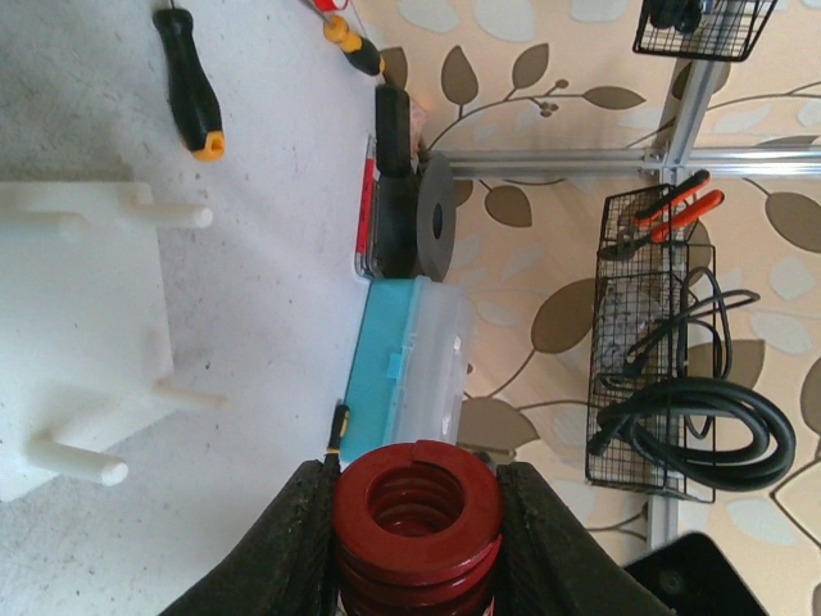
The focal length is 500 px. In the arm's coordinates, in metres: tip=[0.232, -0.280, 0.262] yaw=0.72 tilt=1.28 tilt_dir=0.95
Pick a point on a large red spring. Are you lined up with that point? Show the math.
Large red spring: pixel (417, 506)
Where the gripper would land if it went straight down: (422, 489)
Error right in the image ≈ -0.003 m
Error up in the image ≈ -0.002 m
Image right, in the arm's axes = (cos(yaw), sin(yaw)) = (cos(0.72), sin(0.72)) = (0.752, 0.659)
Image up, in the arm's axes = (-sin(yaw), cos(yaw)) = (-0.659, 0.752)
Move = error right * image right + error up * image up = -0.003 * (0.752, 0.659) + (-0.002) * (-0.659, 0.752) = (-0.001, -0.003) m
New position = tip + move = (0.232, -0.280) + (-0.001, -0.003) = (0.231, -0.283) m
Length of the move = sqrt((-0.001)^2 + (-0.003)^2) = 0.003 m
Lined up (within 0.02 m)? 0.003 < 0.02, so yes
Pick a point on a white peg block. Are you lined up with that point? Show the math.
White peg block: pixel (69, 461)
Where the gripper would land if it went straight down: (422, 489)
Error right in the image ≈ 0.082 m (measured in the arm's xy plane; from this camera angle, the point appears left of the landing spot)
Error up in the image ≈ -0.073 m (measured in the arm's xy plane; from this camera angle, the point appears above the landing spot)
Image right, in the arm's axes = (cos(yaw), sin(yaw)) = (cos(0.72), sin(0.72)) = (0.752, 0.659)
Image up, in the arm's axes = (-sin(yaw), cos(yaw)) = (-0.659, 0.752)
Move = error right * image right + error up * image up = 0.082 * (0.752, 0.659) + (-0.073) * (-0.659, 0.752) = (0.110, -0.001) m
New position = tip + move = (0.232, -0.280) + (0.110, -0.001) = (0.342, -0.281) m
Length of the move = sqrt(0.110^2 + (-0.001)^2) = 0.110 m
Lined up (within 0.02 m)? 0.110 >= 0.02, so no
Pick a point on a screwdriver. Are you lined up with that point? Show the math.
Screwdriver: pixel (195, 105)
Where the gripper would land if it went straight down: (422, 489)
Error right in the image ≈ 0.224 m (measured in the arm's xy plane; from this camera angle, the point appears left of the landing spot)
Error up in the image ≈ 0.120 m
Image right, in the arm's axes = (cos(yaw), sin(yaw)) = (cos(0.72), sin(0.72)) = (0.752, 0.659)
Image up, in the arm's axes = (-sin(yaw), cos(yaw)) = (-0.659, 0.752)
Move = error right * image right + error up * image up = 0.224 * (0.752, 0.659) + 0.120 * (-0.659, 0.752) = (0.089, 0.238) m
New position = tip + move = (0.232, -0.280) + (0.089, 0.238) = (0.321, -0.042) m
Length of the move = sqrt(0.089^2 + 0.238^2) = 0.254 m
Lined up (within 0.02 m)? 0.254 >= 0.02, so no
